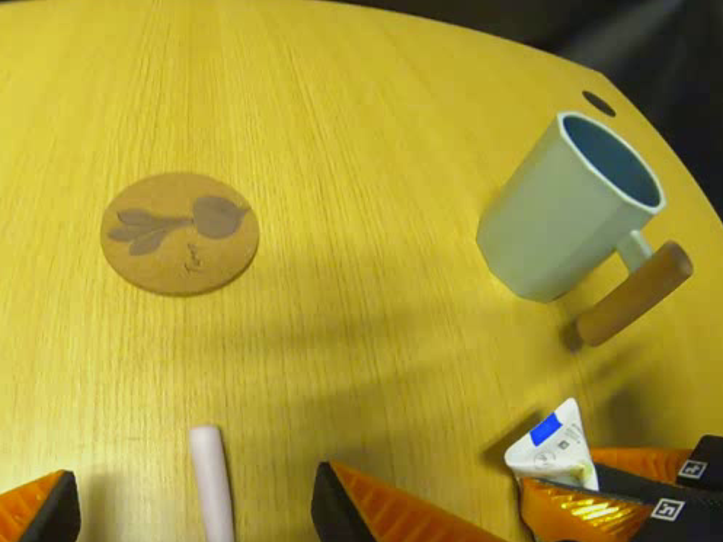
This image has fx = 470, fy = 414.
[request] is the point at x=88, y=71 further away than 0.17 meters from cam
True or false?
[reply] True.
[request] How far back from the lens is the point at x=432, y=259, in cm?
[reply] 28.1 centimeters.
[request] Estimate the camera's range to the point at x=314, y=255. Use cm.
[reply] Close to 25.5 centimeters.
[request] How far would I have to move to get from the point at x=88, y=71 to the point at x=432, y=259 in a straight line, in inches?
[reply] roughly 12.2 inches
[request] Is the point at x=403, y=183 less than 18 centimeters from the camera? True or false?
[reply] False.
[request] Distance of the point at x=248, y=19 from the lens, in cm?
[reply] Maybe 40.9 centimeters.
